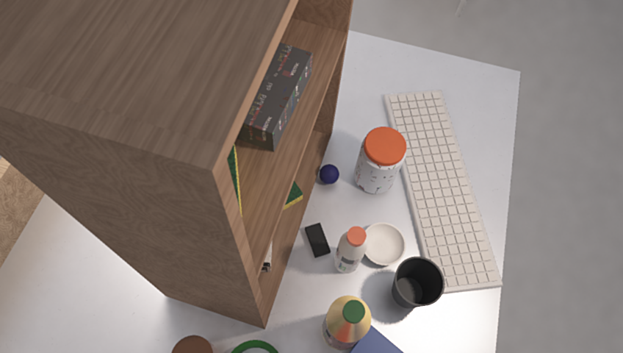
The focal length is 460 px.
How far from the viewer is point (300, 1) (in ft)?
2.14

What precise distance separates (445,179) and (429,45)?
5.252ft

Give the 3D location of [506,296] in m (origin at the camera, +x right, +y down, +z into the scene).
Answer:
(0.757, 0.463, 1.771)

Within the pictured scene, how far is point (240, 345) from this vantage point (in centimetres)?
74.3

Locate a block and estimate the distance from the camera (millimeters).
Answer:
[317,240], 837 millimeters

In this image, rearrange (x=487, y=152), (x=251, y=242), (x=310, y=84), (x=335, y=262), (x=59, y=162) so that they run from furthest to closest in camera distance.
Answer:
(x=487, y=152) → (x=335, y=262) → (x=310, y=84) → (x=251, y=242) → (x=59, y=162)

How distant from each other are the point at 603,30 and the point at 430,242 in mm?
2248

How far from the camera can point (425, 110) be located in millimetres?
973

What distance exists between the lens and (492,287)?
0.82 metres

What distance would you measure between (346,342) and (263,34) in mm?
510

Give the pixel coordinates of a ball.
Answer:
(329,173)

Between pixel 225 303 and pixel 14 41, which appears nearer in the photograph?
pixel 14 41

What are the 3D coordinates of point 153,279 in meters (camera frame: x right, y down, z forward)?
(-0.229, 0.150, 0.664)

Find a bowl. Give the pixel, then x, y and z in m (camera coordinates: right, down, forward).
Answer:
(385, 243), at (0.138, 0.125, 0.851)

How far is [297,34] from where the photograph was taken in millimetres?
670

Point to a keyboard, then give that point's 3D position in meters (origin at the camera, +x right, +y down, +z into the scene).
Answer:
(441, 193), at (0.255, 0.032, 0.892)

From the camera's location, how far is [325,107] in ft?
2.81

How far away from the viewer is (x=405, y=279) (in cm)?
82.4

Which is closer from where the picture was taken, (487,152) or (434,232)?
(434,232)

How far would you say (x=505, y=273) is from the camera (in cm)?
181.1

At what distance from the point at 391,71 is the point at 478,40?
60.84 inches
